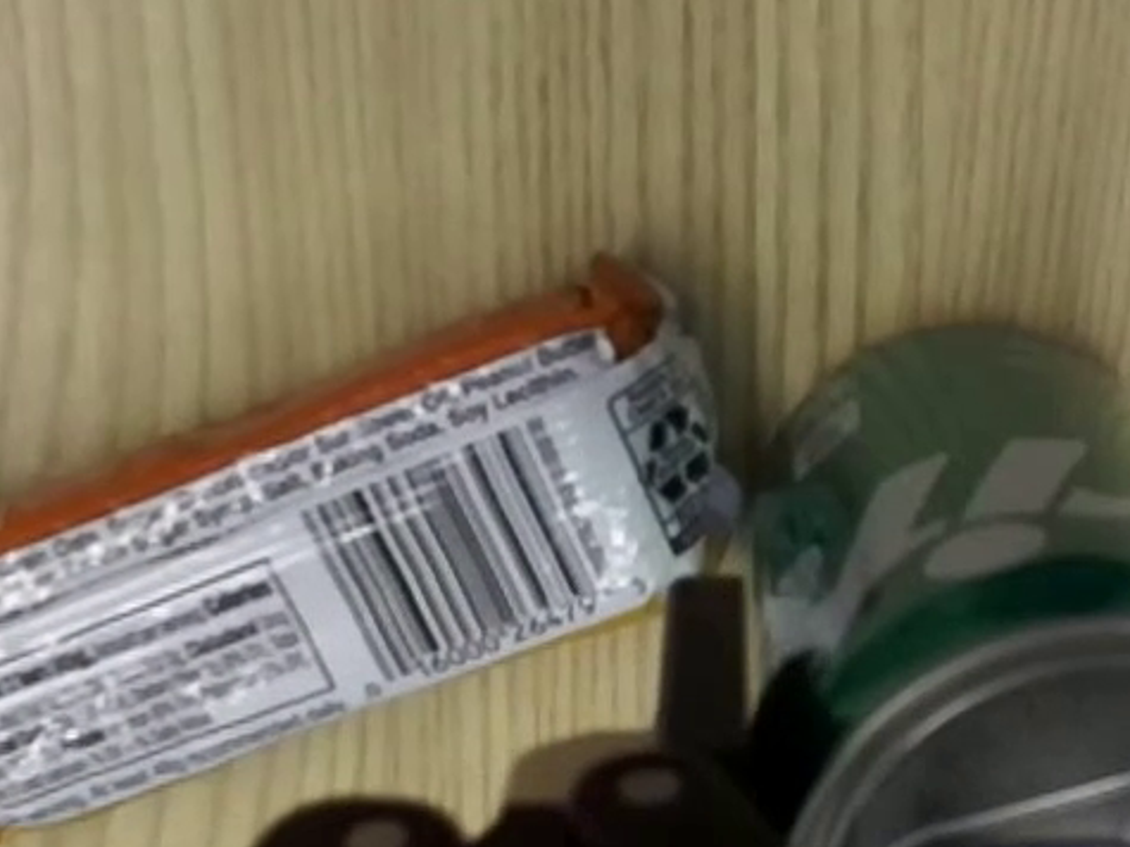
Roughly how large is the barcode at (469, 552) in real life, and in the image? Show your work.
Physical size ≈ 3.1 cm
Opposite edges: (349, 603), (584, 505)
Size in the image = √((584 - 349)² + (603 - 505)²) = 255 px
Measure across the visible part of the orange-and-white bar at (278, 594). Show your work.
Physical size ≈ 3.9 cm
Opposite edges: (216, 424), (325, 719)
Size in the image = √((325 - 216)² + (719 - 424)²) = 314 px
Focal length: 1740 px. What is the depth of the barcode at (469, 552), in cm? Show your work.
Distance = focal length · physical size / size in the image = 1740 · 3.1 / 255 = 21.2 cm
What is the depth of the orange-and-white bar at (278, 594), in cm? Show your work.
Distance = focal length · physical size / size in the image = 1740 · 3.9 / 314 = 21.6 cm
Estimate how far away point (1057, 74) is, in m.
0.222
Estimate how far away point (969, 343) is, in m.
0.221
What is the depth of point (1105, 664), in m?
0.138
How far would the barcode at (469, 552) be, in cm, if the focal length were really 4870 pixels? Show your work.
Distance = focal length · physical size / size in the image = 4870 · 3.1 / 255 = 59.2 cm
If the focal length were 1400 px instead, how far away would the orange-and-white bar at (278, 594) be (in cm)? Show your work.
Distance = focal length · physical size / size in the image = 1400 · 3.9 / 314 = 17.4 cm
